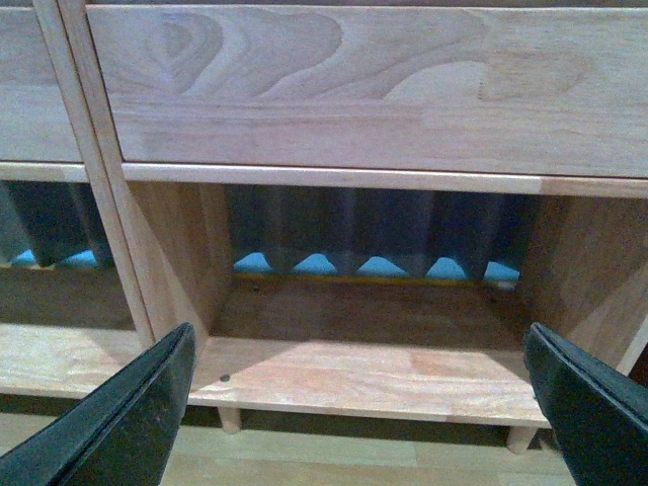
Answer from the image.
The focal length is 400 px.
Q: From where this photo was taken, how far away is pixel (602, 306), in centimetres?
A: 51.9 cm
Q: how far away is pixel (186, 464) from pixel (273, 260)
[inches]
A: 15.4 in
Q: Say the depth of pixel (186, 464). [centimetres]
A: 65.7 cm
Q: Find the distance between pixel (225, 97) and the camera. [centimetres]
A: 34.1 cm
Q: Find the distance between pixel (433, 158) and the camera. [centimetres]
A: 36.2 cm
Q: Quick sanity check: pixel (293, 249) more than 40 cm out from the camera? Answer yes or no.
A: yes
